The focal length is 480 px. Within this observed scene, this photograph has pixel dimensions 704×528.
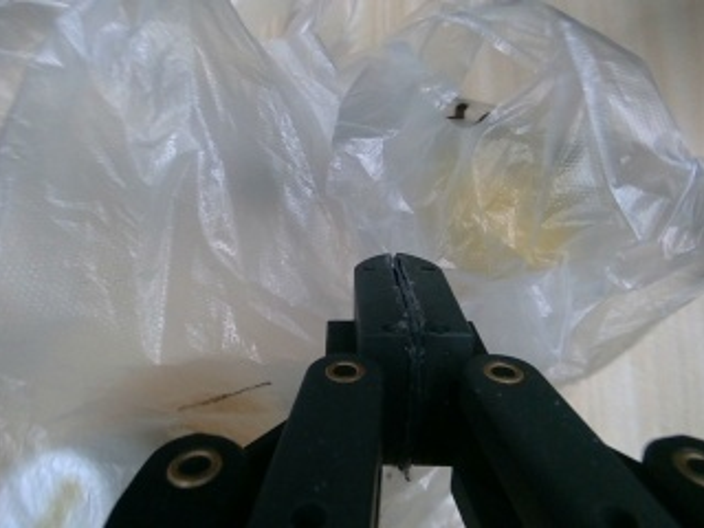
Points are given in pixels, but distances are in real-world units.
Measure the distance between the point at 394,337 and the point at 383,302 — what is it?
1.3 centimetres

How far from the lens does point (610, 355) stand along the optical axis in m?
0.220

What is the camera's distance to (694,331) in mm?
224

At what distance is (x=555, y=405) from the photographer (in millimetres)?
65

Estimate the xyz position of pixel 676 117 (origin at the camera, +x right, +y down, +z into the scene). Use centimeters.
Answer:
(17.0, -7.7, 24.8)

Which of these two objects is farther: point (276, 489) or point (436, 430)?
point (436, 430)

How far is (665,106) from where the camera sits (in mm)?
246

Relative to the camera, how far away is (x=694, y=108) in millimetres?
248

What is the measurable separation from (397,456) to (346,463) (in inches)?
1.25

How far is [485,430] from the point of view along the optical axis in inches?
2.55

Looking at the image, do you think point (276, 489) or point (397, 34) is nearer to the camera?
point (276, 489)

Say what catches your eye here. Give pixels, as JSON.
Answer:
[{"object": "film", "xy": [381, 196]}]

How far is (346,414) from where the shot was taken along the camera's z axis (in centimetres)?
6.4

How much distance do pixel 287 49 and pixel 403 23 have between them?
72 millimetres

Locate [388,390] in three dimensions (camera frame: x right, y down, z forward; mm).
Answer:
(6, 22, 82)

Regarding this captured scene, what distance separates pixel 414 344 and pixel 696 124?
0.250 meters

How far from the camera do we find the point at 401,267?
4.89 inches
